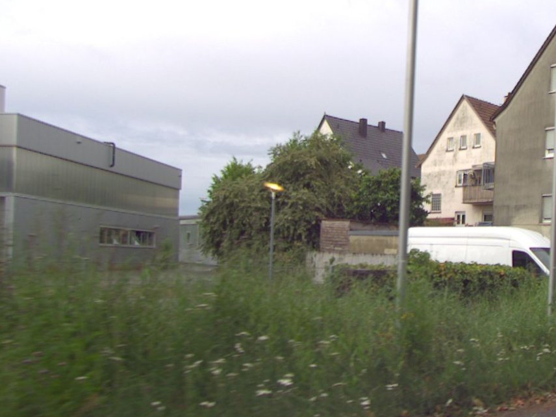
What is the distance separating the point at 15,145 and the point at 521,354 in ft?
128

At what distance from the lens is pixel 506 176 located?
29326mm

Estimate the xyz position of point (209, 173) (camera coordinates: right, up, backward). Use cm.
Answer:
(-558, 271, -5527)

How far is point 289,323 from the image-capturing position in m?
5.91

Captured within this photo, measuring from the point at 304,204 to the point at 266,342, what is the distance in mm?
28082

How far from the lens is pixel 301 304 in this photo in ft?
23.9

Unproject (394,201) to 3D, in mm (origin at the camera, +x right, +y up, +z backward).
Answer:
(5993, 362, -32683)

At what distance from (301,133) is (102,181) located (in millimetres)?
16702

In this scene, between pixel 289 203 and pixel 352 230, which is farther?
pixel 289 203

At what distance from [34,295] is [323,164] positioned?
107 ft

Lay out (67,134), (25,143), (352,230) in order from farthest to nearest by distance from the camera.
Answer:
(67,134) → (25,143) → (352,230)

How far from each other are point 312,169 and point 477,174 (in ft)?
48.2

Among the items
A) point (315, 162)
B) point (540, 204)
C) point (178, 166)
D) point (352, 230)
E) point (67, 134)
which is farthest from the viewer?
point (178, 166)

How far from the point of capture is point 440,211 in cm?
4631

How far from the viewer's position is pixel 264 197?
3518cm

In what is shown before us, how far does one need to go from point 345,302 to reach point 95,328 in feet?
8.55

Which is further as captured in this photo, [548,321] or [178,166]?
[178,166]

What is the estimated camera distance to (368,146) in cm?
5693

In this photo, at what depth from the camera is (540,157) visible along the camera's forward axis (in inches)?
1099

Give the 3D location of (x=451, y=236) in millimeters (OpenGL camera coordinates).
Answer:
(5353, -829, -19437)

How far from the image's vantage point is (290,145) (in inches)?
1596

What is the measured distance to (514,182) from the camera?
94.9 ft
